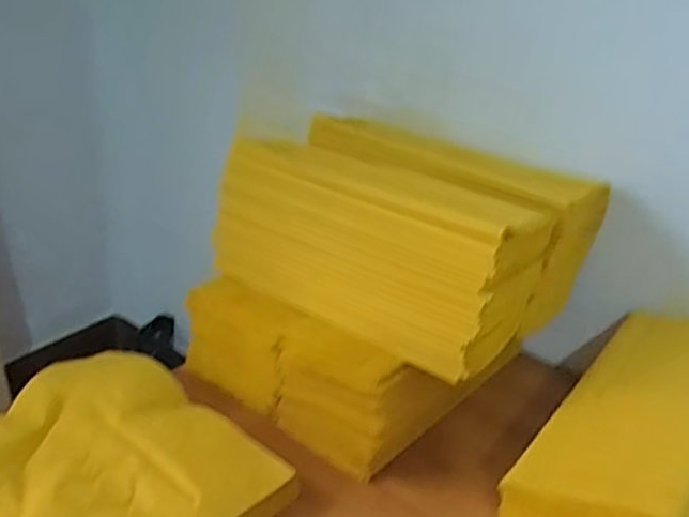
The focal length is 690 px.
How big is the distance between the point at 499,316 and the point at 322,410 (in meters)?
0.188

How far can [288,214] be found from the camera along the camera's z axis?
696 mm

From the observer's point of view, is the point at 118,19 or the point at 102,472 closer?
the point at 102,472

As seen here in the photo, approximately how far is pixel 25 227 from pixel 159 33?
0.438 meters

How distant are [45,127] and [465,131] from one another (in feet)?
2.373

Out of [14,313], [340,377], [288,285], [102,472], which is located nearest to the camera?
[102,472]

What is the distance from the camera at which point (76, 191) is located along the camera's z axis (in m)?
1.302

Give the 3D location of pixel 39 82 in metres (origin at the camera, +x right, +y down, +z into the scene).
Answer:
(-0.519, -0.297, 1.167)

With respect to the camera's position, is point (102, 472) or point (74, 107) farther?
point (74, 107)

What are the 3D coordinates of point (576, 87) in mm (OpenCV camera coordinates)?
(385, -283, 1247)

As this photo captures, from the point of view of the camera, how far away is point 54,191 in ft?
4.128

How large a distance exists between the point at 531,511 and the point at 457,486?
14.9 cm

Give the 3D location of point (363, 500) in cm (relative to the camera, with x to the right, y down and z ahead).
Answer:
(1.8, 22.9, 64.1)

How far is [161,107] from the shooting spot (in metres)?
1.354

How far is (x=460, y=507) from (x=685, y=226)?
32.39 inches

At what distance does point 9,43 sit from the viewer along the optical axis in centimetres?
111.0

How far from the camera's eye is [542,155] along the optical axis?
1295 millimetres

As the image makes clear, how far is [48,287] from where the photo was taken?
1311mm

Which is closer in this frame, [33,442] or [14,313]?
[33,442]

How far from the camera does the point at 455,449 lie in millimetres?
720

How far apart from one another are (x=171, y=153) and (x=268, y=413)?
2.680 ft

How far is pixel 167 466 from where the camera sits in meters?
0.594

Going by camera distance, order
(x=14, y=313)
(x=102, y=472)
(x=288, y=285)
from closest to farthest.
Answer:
(x=102, y=472) → (x=288, y=285) → (x=14, y=313)
